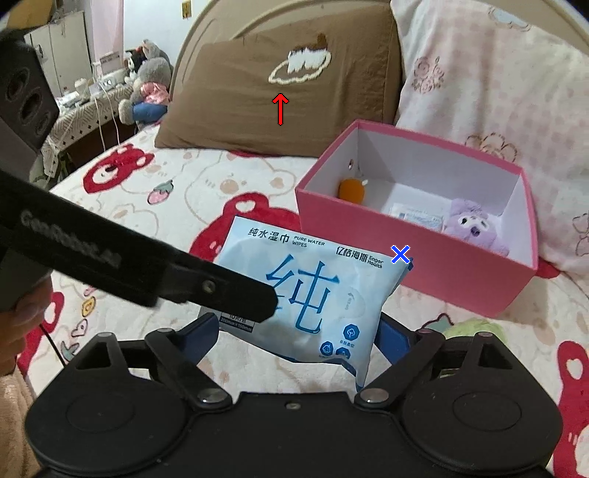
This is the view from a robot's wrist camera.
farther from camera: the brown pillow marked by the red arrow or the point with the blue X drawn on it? the brown pillow marked by the red arrow
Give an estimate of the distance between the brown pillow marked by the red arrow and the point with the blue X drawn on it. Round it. approximately 41 cm
